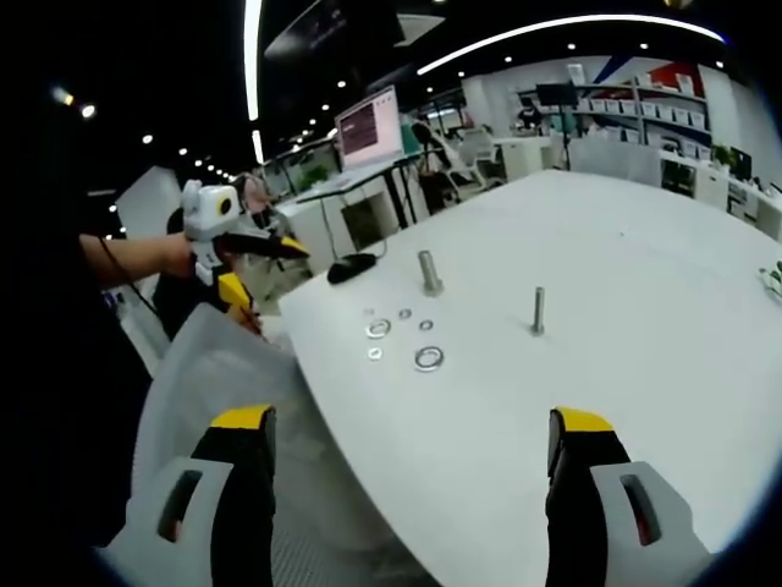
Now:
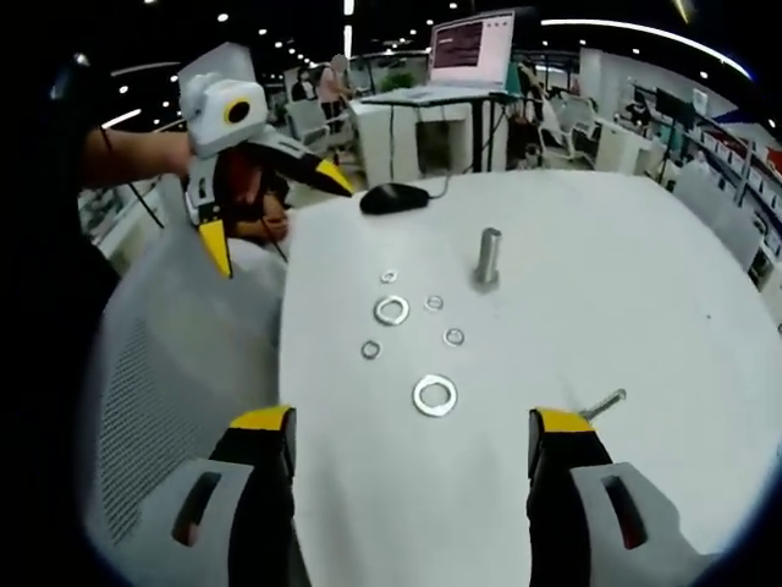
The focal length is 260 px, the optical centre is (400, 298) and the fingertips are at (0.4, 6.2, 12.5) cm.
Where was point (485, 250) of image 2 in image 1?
[425, 267]
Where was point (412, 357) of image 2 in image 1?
[402, 348]
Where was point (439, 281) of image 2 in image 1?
[403, 302]
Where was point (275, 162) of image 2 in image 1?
[250, 246]
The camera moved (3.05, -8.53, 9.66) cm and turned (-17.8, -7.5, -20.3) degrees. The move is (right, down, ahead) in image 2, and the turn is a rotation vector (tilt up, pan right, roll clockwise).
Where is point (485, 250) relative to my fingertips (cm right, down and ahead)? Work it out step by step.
Match in image 1: (425, 267)
Lens distortion: small
With the camera's turn undone = (425, 267) rotated by (17.8, 7.5, 20.3) degrees = (489, 198)
Parallax in y = 198 - 250 = -52 px
Pixels from centre = 198 - 298 = -100 px
Depth = (focal length * move down - pixels from centre * move ahead) / parallax = (260 * (-8.53) - (-100) * 9.66) / (-52) = (-2217.8 - (-966)) / (-52) = -1251.8 / (-52) = 24.1 cm
Right of the camera ~ 8.2 cm
Down from the camera ~ -4.7 cm
Offset = (right, down, depth) - fingertips = (8.2, -4.7, 24.1) - (0.4, 6.2, 12.5) = (7.8, -10.9, 11.6) cm
Between the fingers? no
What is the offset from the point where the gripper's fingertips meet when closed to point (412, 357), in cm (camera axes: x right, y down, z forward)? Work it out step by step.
Match in image 1: (402, 348)
Lens distortion: small
With the camera's turn undone = (402, 348) rotated by (17.8, 7.5, 20.3) degrees = (432, 272)
Parallax in y = 272 - 357 = -85 px
Pixels from centre = 272 - 298 = -26 px
Depth = (focal length * move down - pixels from centre * move ahead) / parallax = (260 * (-8.53) - (-26) * 9.66) / (-85) = (-2217.8 - (-251.16)) / (-85) = -1966.64 / (-85) = 23.1 cm
Right of the camera = (x - centre x) * depth / focal length = (412 - 400) * 23.1 / 260 = 1.1 cm
Down from the camera = (y - centre y) * depth / focal length = (357 - 298) * 23.1 / 260 = 5.2 cm
Offset = (right, down, depth) - fingertips = (1.1, 5.2, 23.1) - (0.4, 6.2, 12.5) = (0.7, -1.0, 10.6) cm
Between the fingers? no
